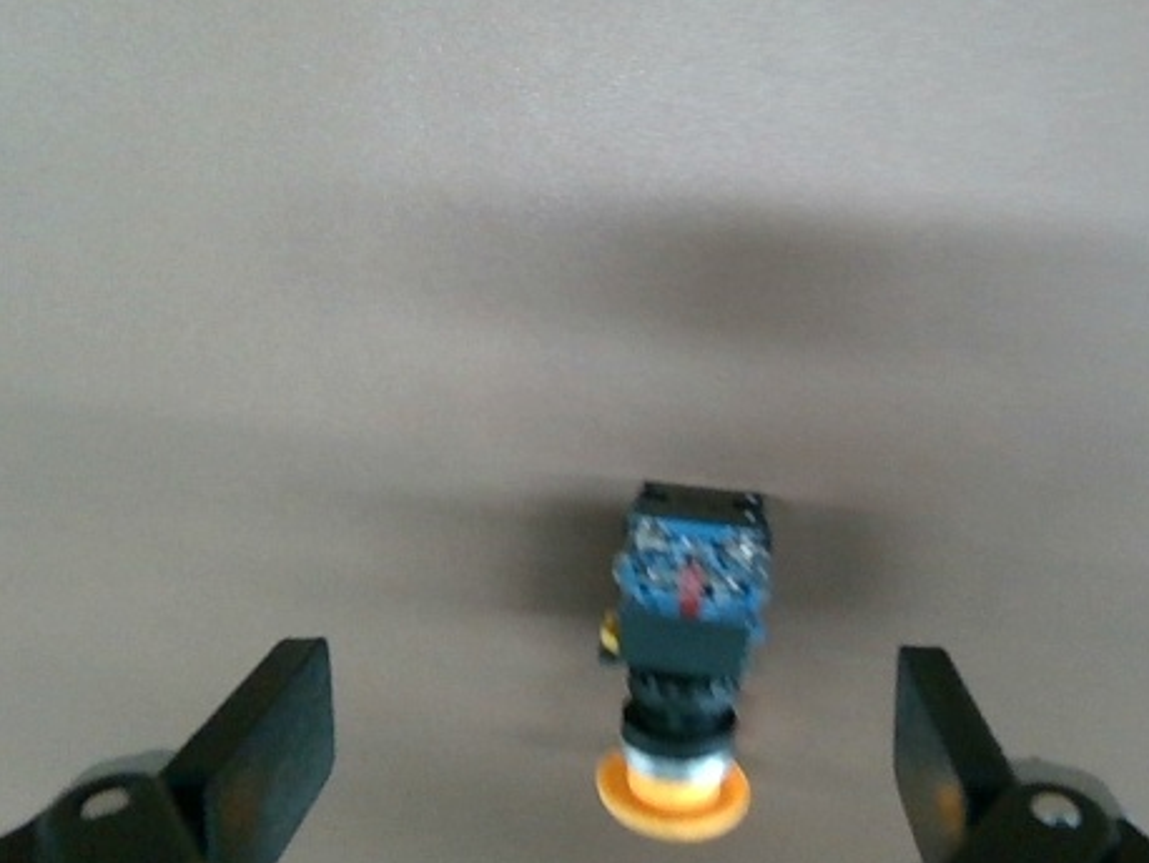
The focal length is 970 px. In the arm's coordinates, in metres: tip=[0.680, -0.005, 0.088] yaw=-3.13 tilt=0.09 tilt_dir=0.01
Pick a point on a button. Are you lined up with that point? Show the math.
Button: at (686, 656)
Where the gripper would land: (660, 546)
Offset right in the picture ≈ 0.006 m
Offset up in the picture ≈ -0.025 m
Picture right, in the arm's axes = (cos(yaw), sin(yaw)) = (cos(-3.13), sin(-3.13)) = (-1.000, -0.012)
Picture up, in the arm's axes = (-sin(yaw), cos(yaw)) = (0.012, -1.000)
Move = offset right × picture right + offset up × picture up = 0.006 × (-1.000, -0.012) + (-0.025) × (0.012, -1.000) = (-0.006, 0.025) m
New position = tip + move = (0.680, -0.005) + (-0.006, 0.025) = (0.674, 0.020) m
Distance to move = √((-0.006)² + 0.025²) = 0.026 m
Lined up (within 0.02 m)? 0.026 ≥ 0.02, so no
